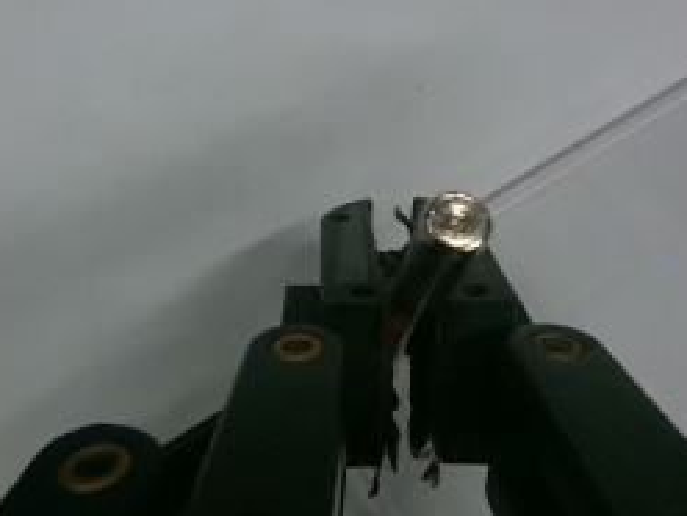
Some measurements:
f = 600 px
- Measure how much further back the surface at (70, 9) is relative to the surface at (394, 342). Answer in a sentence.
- The difference in camera distance, the surface at (70, 9) minus the surface at (394, 342), is 5.7 centimetres.
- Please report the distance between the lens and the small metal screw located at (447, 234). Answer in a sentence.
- Relative to the camera, the small metal screw located at (447, 234) sits at a depth of 7.2 centimetres.
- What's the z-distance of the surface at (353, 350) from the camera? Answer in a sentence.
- The camera is separated from the surface at (353, 350) by 8.2 centimetres.
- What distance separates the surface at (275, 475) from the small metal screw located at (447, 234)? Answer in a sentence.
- The direct distance between the surface at (275, 475) and the small metal screw located at (447, 234) works out to 3.4 centimetres.
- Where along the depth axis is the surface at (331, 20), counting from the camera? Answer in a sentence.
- From the viewpoint of this photo, the surface at (331, 20) is 14.4 centimetres away.
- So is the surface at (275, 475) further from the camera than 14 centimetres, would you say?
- nope
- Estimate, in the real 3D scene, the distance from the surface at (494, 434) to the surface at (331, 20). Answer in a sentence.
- The direct distance between the surface at (494, 434) and the surface at (331, 20) works out to 10.5 centimetres.
